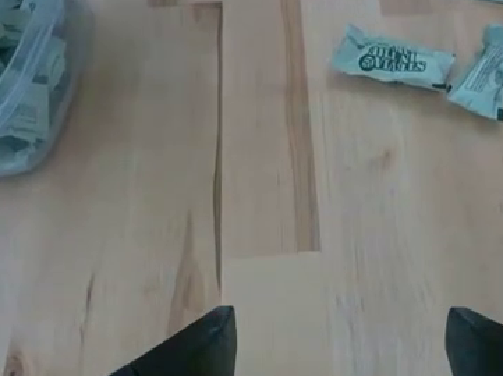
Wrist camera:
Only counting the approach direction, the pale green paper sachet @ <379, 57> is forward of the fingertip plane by 0.15 metres.
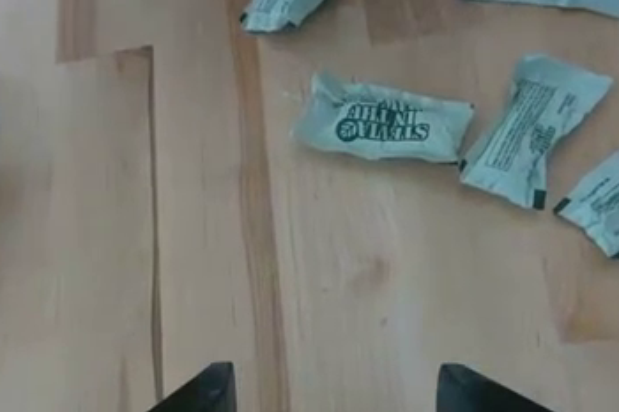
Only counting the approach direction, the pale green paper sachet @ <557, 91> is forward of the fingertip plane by 0.11 metres.
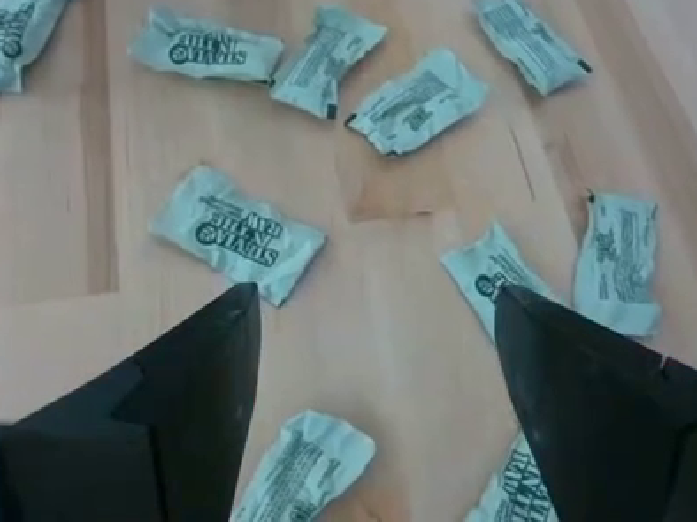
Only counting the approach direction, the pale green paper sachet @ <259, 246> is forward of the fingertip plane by 0.10 metres.
